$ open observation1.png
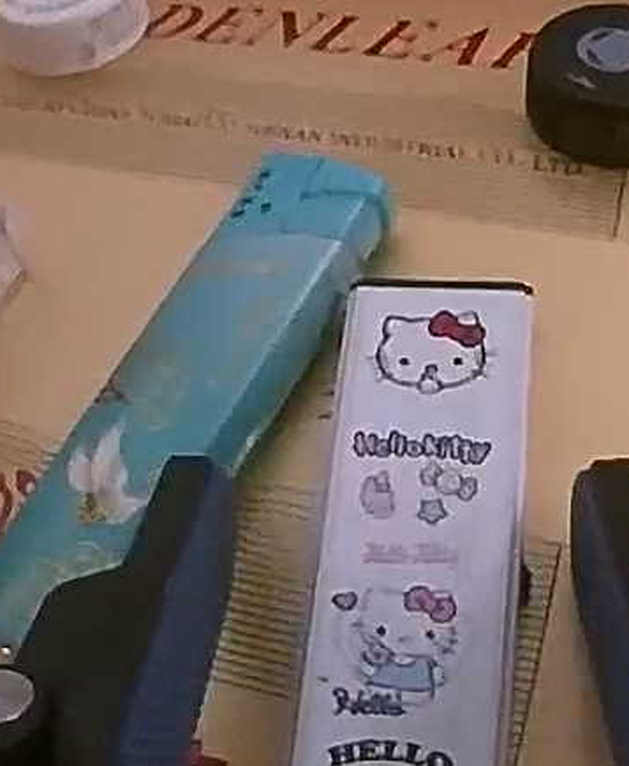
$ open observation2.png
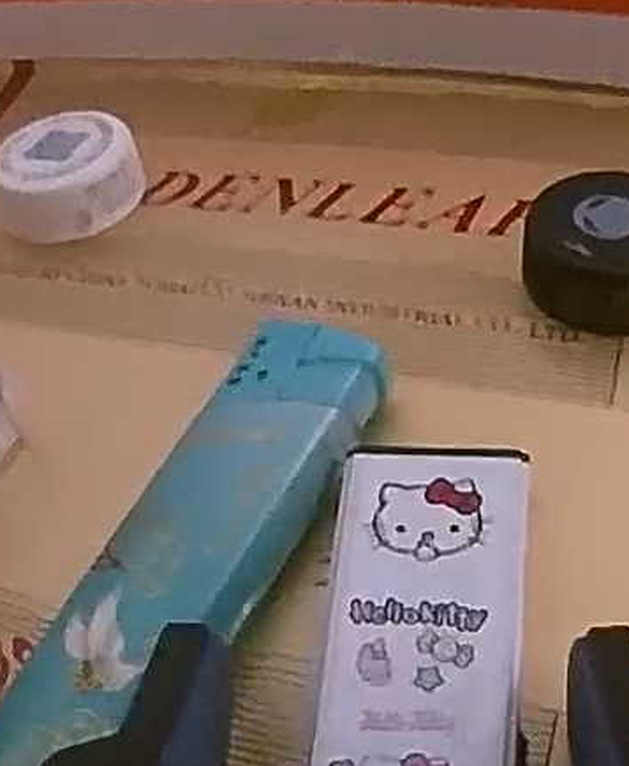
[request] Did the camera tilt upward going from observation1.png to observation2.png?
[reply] Yes
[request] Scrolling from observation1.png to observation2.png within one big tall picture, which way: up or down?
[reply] Up
